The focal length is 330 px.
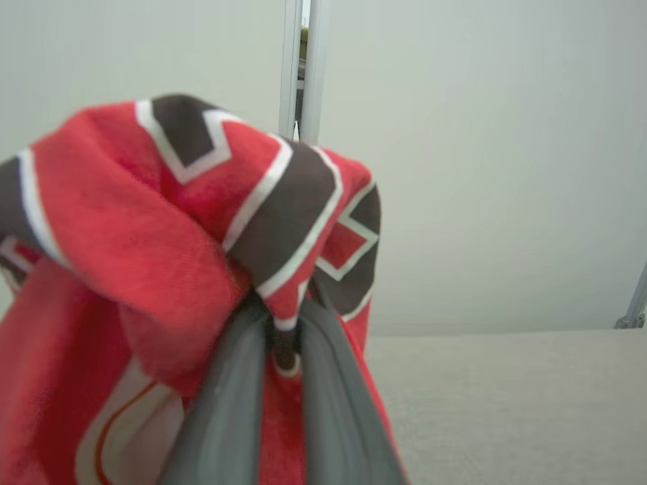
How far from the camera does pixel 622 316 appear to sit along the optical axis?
43.32 inches

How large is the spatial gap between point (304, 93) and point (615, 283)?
41.92 inches

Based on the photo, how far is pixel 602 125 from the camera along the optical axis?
2.707 ft

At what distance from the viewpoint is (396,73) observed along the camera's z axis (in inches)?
25.95

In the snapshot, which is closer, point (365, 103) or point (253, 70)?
point (253, 70)

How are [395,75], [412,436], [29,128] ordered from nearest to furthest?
[412,436] → [29,128] → [395,75]

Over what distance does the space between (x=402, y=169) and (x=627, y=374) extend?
1.604 ft

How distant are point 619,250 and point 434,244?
59.7 cm

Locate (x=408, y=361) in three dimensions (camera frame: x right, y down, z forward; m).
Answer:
(0.108, 0.153, 0.438)

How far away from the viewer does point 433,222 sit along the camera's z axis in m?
0.80

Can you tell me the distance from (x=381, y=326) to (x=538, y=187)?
1.660 feet

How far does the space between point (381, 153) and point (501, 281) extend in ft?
1.61

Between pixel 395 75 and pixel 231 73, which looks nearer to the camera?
pixel 231 73

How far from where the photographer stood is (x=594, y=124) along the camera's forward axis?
0.82 meters

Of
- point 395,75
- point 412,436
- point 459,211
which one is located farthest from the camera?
point 459,211

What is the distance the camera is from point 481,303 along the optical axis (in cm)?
92.1

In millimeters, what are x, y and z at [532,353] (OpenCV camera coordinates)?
(282, 151, 473)

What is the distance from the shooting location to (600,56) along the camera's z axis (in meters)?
0.76

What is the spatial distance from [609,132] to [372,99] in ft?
2.03

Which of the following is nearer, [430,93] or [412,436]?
[412,436]

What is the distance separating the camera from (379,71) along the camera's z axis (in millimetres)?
649

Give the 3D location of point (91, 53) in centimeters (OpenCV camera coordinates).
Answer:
(-38.5, -31.7, 49.9)

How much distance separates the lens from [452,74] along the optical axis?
0.69m
